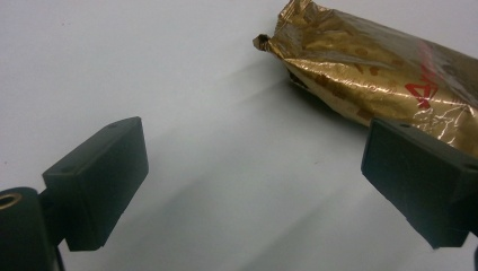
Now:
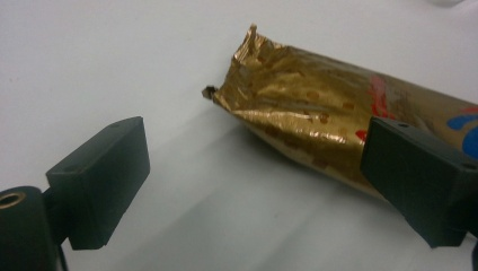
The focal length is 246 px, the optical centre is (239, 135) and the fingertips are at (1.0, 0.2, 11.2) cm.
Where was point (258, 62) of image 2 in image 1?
[304, 21]
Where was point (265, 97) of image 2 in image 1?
[315, 51]
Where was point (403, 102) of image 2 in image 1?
[449, 66]
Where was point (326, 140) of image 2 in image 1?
[375, 90]
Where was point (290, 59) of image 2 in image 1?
[336, 20]
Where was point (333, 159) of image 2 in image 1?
[379, 110]
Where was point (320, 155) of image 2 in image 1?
[367, 105]
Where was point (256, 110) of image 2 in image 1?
[308, 59]
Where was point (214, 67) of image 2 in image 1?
[256, 26]
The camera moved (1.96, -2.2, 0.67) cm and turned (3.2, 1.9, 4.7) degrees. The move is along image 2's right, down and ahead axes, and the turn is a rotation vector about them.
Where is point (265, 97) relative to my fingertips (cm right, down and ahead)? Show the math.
In image 1: (315, 51)
Lens distortion: small
Corrected for the turn = (315, 51) rotated by (-3.2, -1.9, -4.7) degrees = (299, 61)
Shift in y = 61 − 97 = -36 px
Pixels from centre = 61 − 135 = -74 px
Depth = (focal length × move down − pixels from centre × move ahead) ÷ shift = (246 × (-2.2) − (-74) × 0.67) ÷ (-36) = (-541.2 − (-49.58)) ÷ (-36) = -491.62 ÷ (-36) = 13.7 cm
Right of the camera = (x − centre x) × depth ÷ focal length = (265 − 239) × 13.7 ÷ 246 = 1.4 cm
Down from the camera = (y − centre y) × depth ÷ focal length = (97 − 135) × 13.7 ÷ 246 = -2.1 cm
Offset = (right, down, depth) − fingertips = (1.4, -2.1, 13.7) − (1.0, 0.2, 11.2) = (0.4, -2.3, 2.5) cm
Between the fingers? no
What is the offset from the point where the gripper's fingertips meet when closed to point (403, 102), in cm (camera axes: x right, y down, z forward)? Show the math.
In image 1: (449, 66)
Lens distortion: small
Corrected for the turn = (449, 66) rotated by (-3.2, -1.9, -4.7) degrees = (427, 66)
Shift in y = 66 − 102 = -36 px
Pixels from centre = 66 − 135 = -69 px
Depth = (focal length × move down − pixels from centre × move ahead) ÷ shift = (246 × (-2.2) − (-69) × 0.67) ÷ (-36) = (-541.2 − (-46.23)) ÷ (-36) = -494.97 ÷ (-36) = 13.7 cm
Right of the camera = (x − centre x) × depth ÷ focal length = (403 − 239) × 13.7 ÷ 246 = 9.1 cm
Down from the camera = (y − centre y) × depth ÷ focal length = (102 − 135) × 13.7 ÷ 246 = -1.8 cm
Offset = (right, down, depth) − fingertips = (9.1, -1.8, 13.7) − (1.0, 0.2, 11.2) = (8.1, -2.0, 2.5) cm
Between the fingers? no
